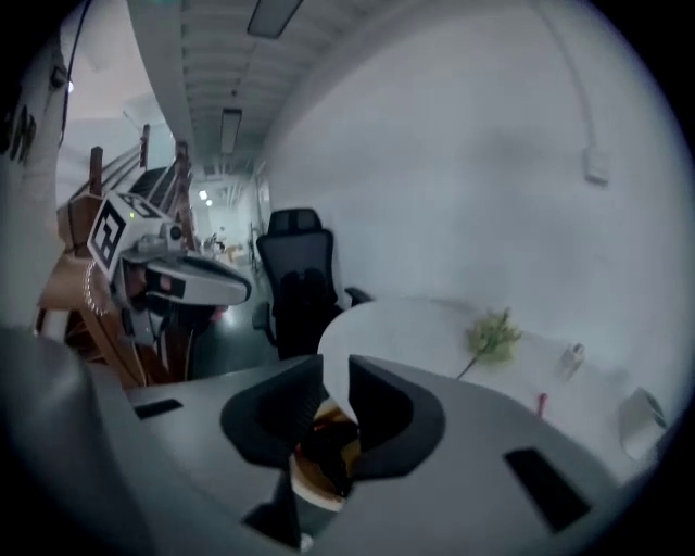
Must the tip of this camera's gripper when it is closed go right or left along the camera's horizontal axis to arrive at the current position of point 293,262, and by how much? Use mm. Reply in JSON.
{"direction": "left", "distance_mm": 347}

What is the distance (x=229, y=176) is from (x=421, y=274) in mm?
3836

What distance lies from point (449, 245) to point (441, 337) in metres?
0.37

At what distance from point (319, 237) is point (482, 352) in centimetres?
102.3

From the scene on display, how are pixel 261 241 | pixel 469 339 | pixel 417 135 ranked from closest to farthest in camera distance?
1. pixel 469 339
2. pixel 417 135
3. pixel 261 241

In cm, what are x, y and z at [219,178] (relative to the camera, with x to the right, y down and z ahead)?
(-253.1, -191.6, 249.5)

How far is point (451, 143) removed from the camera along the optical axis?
0.49 meters

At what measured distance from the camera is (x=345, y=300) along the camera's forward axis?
1186 mm

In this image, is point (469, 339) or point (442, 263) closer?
point (469, 339)

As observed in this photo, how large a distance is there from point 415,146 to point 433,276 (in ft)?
1.98

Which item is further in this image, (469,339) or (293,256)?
(293,256)

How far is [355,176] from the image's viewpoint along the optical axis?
888mm

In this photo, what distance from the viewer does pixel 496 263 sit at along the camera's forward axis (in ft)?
1.53

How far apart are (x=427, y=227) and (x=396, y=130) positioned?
0.52m

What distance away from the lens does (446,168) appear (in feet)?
1.75

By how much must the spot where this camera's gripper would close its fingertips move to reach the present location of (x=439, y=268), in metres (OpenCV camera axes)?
(0.401, -0.079, 0.544)

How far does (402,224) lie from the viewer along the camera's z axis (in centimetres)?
74.3

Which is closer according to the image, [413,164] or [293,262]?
[413,164]

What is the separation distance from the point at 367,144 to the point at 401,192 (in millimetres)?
374

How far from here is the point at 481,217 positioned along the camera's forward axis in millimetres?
481

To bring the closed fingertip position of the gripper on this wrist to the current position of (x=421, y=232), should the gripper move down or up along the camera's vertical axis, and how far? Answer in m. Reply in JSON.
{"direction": "up", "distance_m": 0.240}

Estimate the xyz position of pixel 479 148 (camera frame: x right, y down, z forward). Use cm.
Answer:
(48.5, -46.6, 41.2)

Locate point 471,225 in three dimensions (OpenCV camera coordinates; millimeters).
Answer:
(467, -186, 516)

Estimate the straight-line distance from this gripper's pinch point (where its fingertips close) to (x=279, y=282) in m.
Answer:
1.03

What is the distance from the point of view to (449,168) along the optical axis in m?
0.53

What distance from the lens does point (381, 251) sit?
86.2cm

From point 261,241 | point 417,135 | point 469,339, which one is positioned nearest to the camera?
point 469,339
